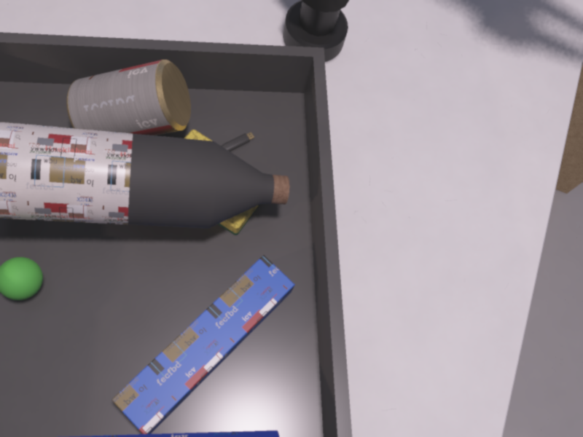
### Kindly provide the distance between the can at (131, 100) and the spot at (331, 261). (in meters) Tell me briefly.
Best guess: 0.255 metres.

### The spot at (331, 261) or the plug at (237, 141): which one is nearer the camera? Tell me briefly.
The spot at (331, 261) is closest.

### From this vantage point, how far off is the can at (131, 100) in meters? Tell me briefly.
I'd estimate 0.583 metres.

